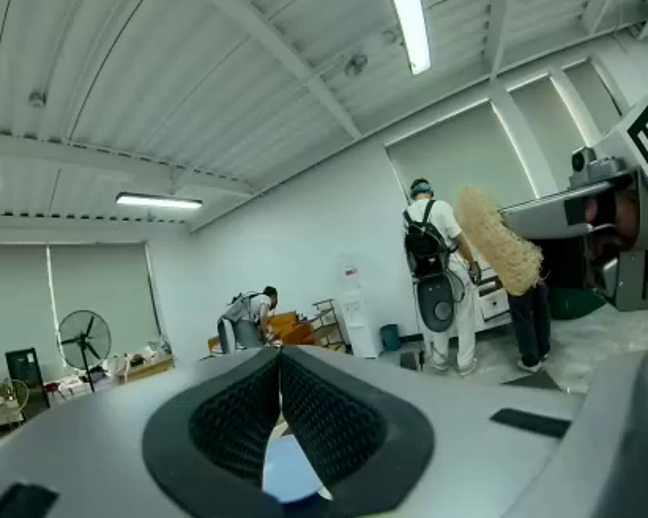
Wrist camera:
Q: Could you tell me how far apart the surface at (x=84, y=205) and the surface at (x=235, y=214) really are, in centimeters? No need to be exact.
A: 242 cm
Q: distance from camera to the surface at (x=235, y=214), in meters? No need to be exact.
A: 3.92 m
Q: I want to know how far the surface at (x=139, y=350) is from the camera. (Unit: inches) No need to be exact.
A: 115 in
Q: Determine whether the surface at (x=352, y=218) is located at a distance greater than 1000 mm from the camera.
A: yes
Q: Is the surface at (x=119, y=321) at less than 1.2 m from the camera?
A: no
